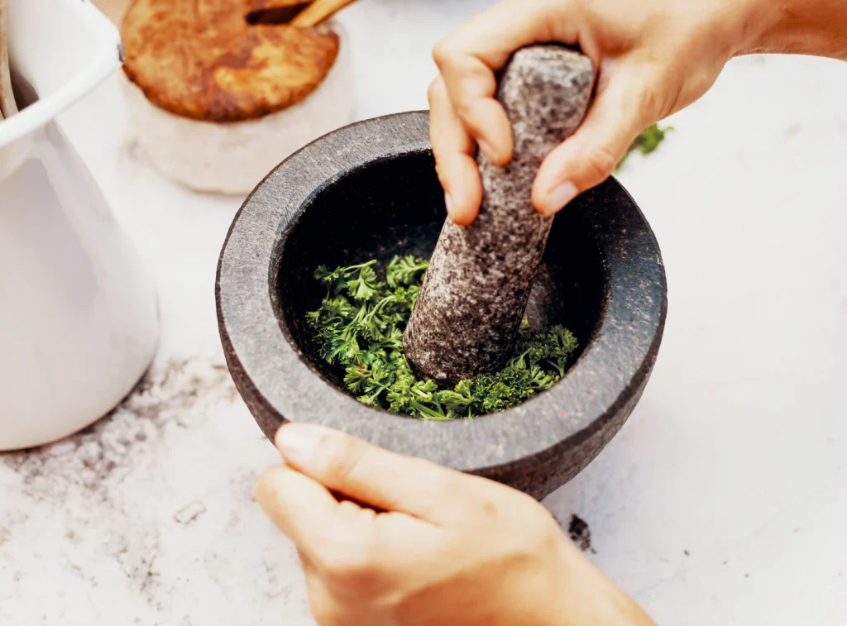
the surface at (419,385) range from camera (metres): 0.44
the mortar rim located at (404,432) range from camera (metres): 0.37
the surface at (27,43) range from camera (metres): 0.42
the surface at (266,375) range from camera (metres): 0.38
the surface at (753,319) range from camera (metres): 0.56
